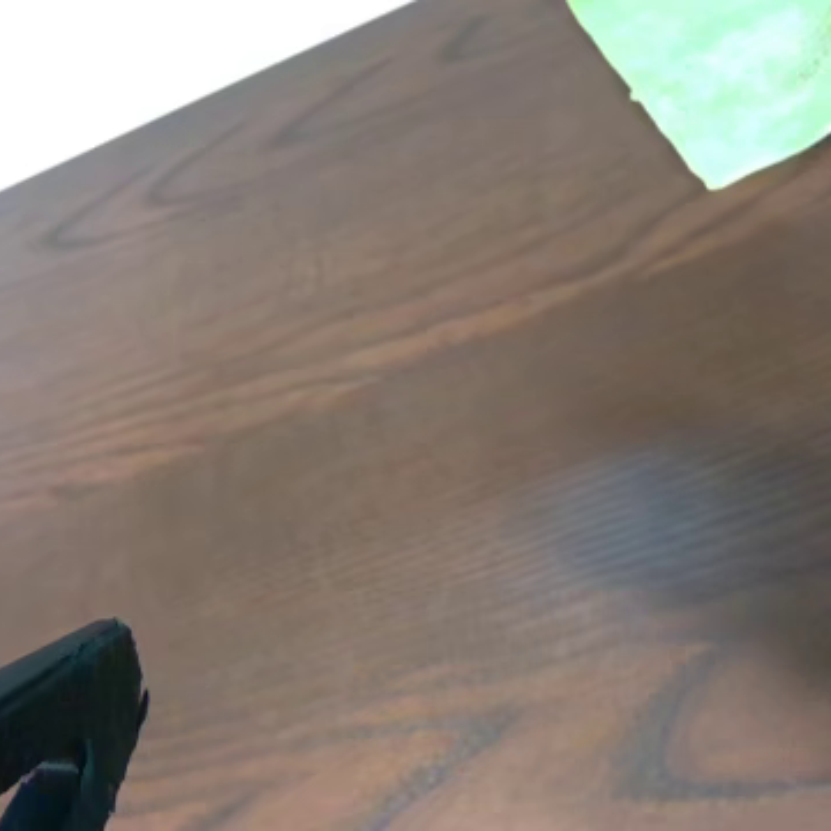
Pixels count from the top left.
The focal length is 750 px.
How far left or right of the fingertips is the lime-green cloth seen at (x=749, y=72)? Tell me briefly.
=> About 0.138 meters to the right.
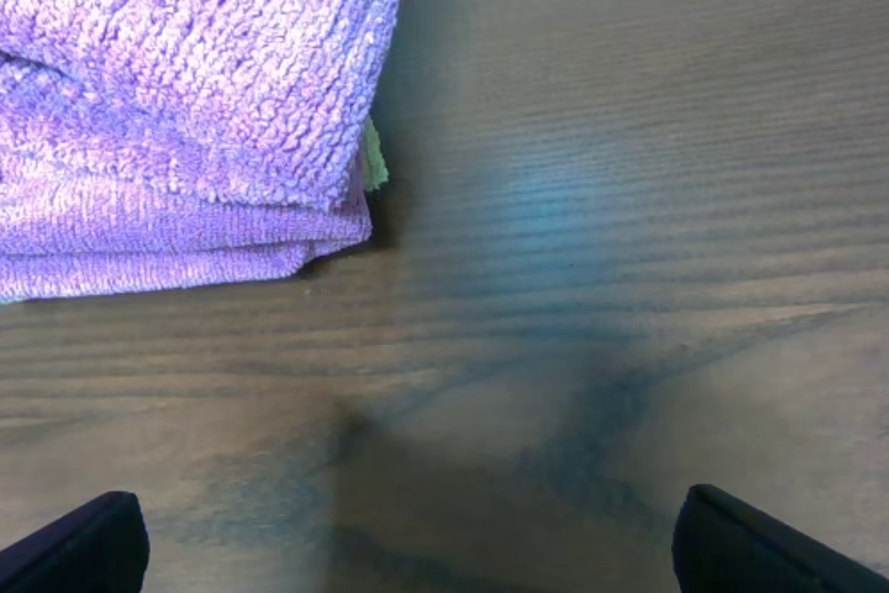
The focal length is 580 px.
How far left or right of the fingertips is the purple cloth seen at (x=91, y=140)? Tell me briefly.
=> About 0.076 meters to the left.
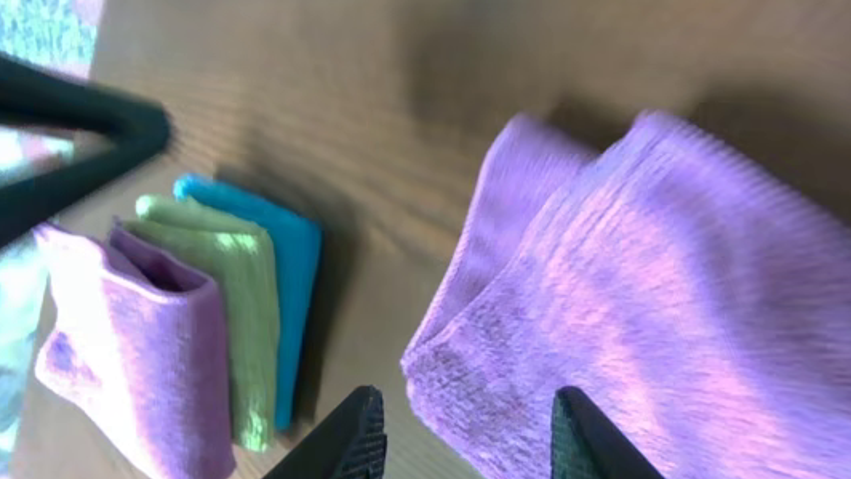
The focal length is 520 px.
How far left or right of the fingertips is the purple cloth seen at (x=133, y=354)? Tell me briefly.
=> About 0.156 meters to the left.
